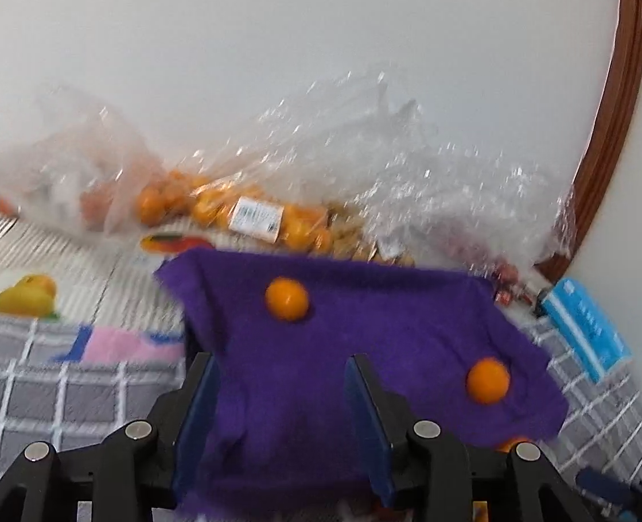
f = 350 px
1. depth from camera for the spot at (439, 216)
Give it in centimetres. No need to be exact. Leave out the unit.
40
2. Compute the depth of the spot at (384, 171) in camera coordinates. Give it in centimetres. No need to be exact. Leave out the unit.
42
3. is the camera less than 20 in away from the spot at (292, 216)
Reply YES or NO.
YES.
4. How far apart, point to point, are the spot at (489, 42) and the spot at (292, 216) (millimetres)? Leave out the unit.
402
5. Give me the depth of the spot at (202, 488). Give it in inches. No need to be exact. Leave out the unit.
5
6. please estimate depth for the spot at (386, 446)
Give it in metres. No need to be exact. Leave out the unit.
0.07
